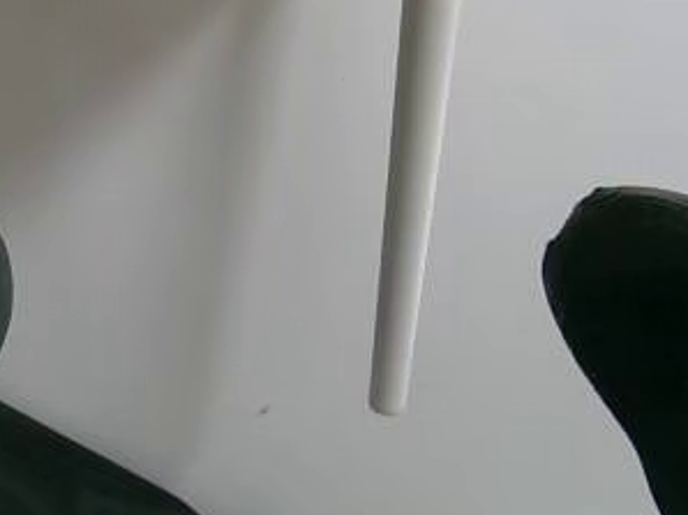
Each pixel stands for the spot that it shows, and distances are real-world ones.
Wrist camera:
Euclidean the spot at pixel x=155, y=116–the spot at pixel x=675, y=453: 36.6 cm
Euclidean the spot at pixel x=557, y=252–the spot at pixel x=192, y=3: 33.4 cm
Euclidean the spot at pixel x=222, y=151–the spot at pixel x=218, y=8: 6.8 cm
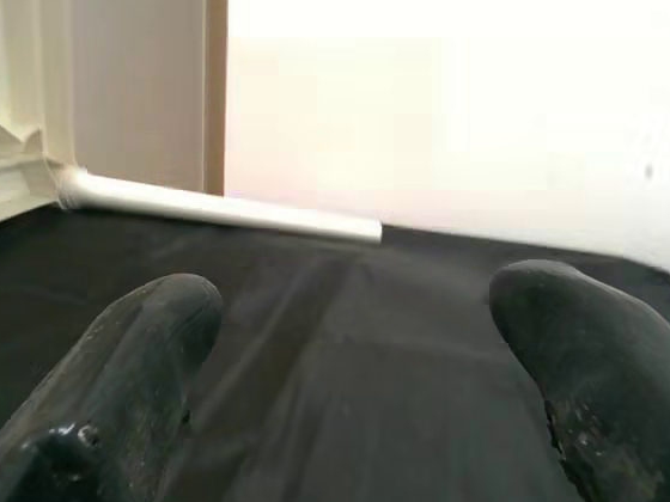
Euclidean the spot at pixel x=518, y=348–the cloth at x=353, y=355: 22.0 cm
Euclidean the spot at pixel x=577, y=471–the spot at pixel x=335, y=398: 19.5 cm
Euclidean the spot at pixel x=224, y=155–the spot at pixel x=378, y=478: 45.7 cm
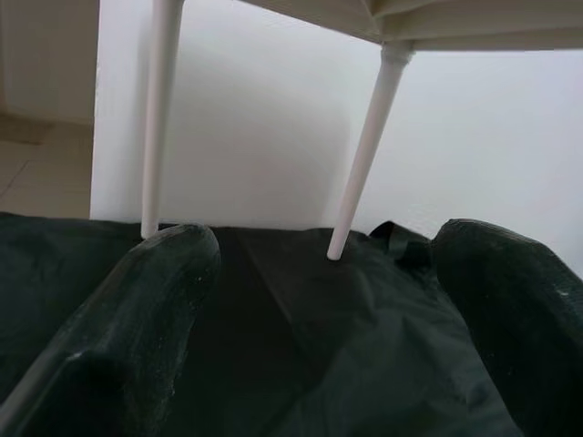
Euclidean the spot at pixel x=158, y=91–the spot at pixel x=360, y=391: 38.5 cm
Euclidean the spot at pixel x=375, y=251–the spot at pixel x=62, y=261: 56.3 cm
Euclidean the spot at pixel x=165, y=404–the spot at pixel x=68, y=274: 48.2 cm
